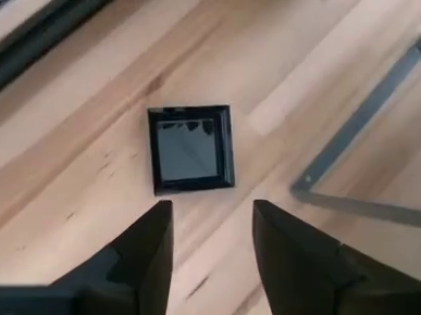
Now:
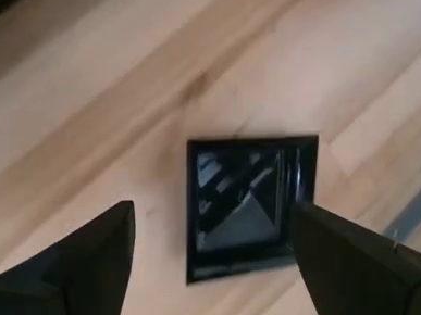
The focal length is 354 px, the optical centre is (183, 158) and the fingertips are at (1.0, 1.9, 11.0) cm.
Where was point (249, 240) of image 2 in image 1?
[196, 174]
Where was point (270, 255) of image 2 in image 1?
[212, 184]
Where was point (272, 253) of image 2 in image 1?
[213, 183]
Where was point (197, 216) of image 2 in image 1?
[160, 157]
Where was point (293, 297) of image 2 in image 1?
[236, 217]
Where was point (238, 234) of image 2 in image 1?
[189, 171]
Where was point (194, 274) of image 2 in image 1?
[160, 193]
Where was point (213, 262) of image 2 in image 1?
[173, 186]
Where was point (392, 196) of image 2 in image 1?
[299, 152]
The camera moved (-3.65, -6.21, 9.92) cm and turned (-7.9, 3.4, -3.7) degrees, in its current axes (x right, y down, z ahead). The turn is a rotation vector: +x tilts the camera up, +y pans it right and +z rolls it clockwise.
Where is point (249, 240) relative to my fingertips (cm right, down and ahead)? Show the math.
In image 1: (196, 174)
Lens distortion: small
Corrected for the turn = (196, 174) rotated by (7.9, -3.4, 3.7) degrees = (175, 125)
Shift in y = 125 - 240 = -115 px
Pixels from centre = 125 - 158 = -33 px
Depth = (focal length × move down - pixels from centre × move ahead) / shift = (354 × (-6.21) - (-33) × 9.92) / (-115) = (-2198.34 - (-327.36)) / (-115) = -1870.98 / (-115) = 16.3 cm
Right of the camera = (x - centre x) × depth / focal length = (249 - 183) × 16.3 / 354 = 3.0 cm
Down from the camera = (y - centre y) × depth / focal length = (240 - 158) × 16.3 / 354 = 3.8 cm
Offset = (right, down, depth) - fingertips = (3.0, 3.8, 16.3) - (1.0, 1.9, 11.0) = (2.0, 1.9, 5.3) cm
Would the fingertips close on that exact spot? no
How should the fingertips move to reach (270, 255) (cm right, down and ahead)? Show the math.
In image 1: (212, 184)
Lens distortion: small
Corrected for the turn = (212, 184) rotated by (7.9, -3.4, 3.7) degrees = (191, 136)
Shift in y = 136 - 255 = -119 px
Pixels from centre = 136 - 158 = -22 px
Depth = (focal length × move down - pixels from centre × move ahead) / shift = (354 × (-6.21) - (-22) × 9.92) / (-119) = (-2198.34 - (-218.24)) / (-119) = -1980.1 / (-119) = 16.6 cm
Right of the camera = (x - centre x) × depth / focal length = (270 - 183) × 16.6 / 354 = 4.1 cm
Down from the camera = (y - centre y) × depth / focal length = (255 - 158) × 16.6 / 354 = 4.5 cm
Offset = (right, down, depth) - fingertips = (4.1, 4.5, 16.6) - (1.0, 1.9, 11.0) = (3.1, 2.6, 5.6) cm
Would the fingertips close on that exact spot? no
